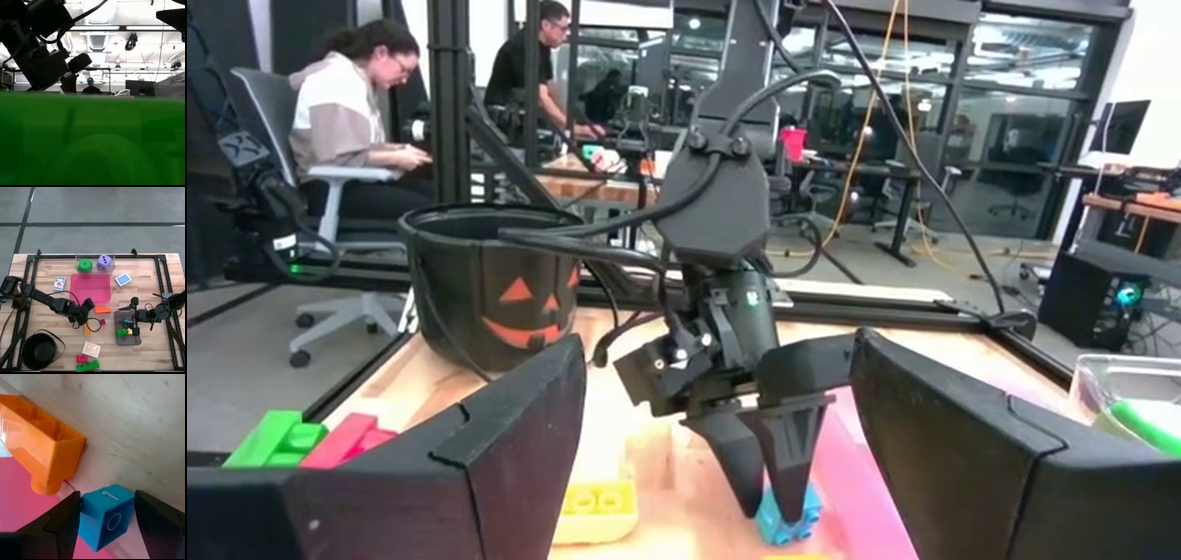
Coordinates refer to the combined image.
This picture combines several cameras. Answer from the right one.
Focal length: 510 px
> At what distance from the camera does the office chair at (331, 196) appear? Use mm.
1773 mm
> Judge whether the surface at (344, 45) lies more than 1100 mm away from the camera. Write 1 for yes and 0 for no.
1
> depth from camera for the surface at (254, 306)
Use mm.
2346 mm
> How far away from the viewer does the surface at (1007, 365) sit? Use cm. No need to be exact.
60 cm
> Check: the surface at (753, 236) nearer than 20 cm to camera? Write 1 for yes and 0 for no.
0
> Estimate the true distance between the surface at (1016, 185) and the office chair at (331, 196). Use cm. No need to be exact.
560 cm
